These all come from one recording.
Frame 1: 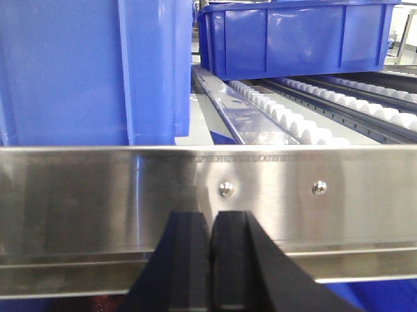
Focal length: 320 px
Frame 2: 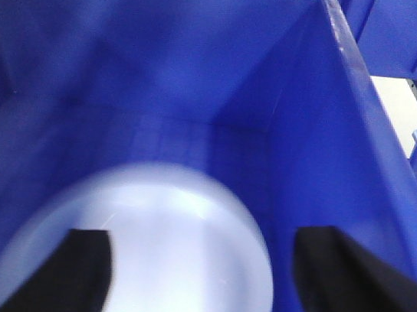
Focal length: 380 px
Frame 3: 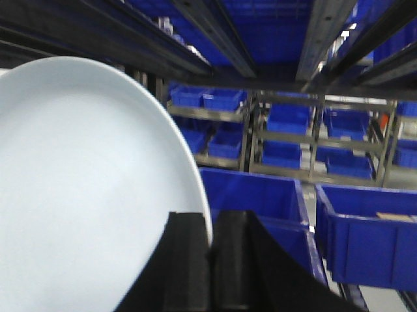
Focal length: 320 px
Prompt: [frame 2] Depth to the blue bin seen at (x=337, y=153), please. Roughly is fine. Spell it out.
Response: twenty-five centimetres

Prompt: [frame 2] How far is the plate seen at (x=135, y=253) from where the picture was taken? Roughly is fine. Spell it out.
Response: thirty-one centimetres

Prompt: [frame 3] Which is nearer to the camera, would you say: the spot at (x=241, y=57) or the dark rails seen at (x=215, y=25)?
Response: the dark rails seen at (x=215, y=25)

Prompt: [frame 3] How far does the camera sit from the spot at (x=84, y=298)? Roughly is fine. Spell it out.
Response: fifteen centimetres

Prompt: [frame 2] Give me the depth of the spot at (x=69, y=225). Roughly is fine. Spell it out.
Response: thirty-one centimetres

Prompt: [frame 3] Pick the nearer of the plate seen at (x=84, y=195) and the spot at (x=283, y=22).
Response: the plate seen at (x=84, y=195)

